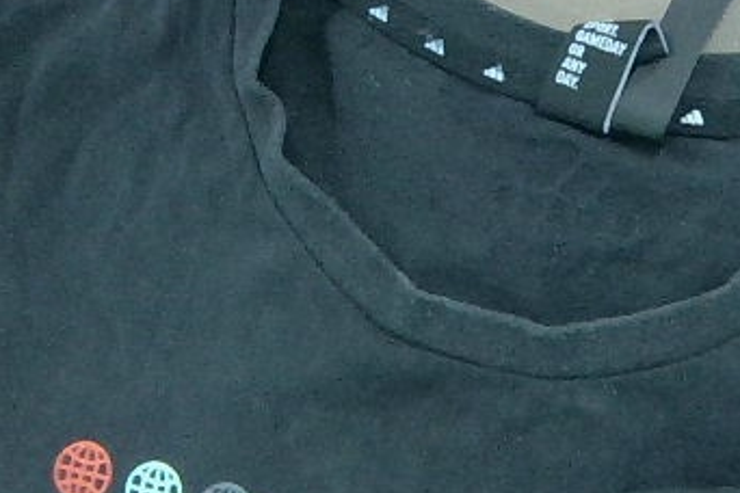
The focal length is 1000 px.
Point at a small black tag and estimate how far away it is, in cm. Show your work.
Position in the image: (585, 85)
Edge pixels: (573, 122), (630, 20)
Size in pixels = √((630 − 573)² + (122 − 20)²) = 117 px
True size ≈ 3.3 cm
Distance from the camera = focal length × true size / size in pixels = 1000 × 3.3 / 117 = 28.2 cm
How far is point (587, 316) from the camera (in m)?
0.281
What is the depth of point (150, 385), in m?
0.297
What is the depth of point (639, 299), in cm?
28.0
